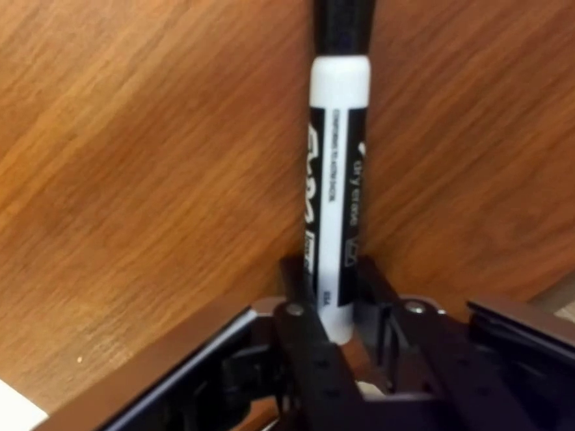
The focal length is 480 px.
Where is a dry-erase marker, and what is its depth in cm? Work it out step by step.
Location: (341, 70)
Edges: (307, 168), (362, 171)
Apparent size = √((362 - 307)² + (171 - 168)²) = 55 px
True size ≈ 1.6 cm
Depth = focal length × true size / apparent size = 480 × 1.6 / 55 = 14.0 cm
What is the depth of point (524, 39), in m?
0.136
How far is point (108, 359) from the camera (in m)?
0.185
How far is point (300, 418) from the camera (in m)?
0.085
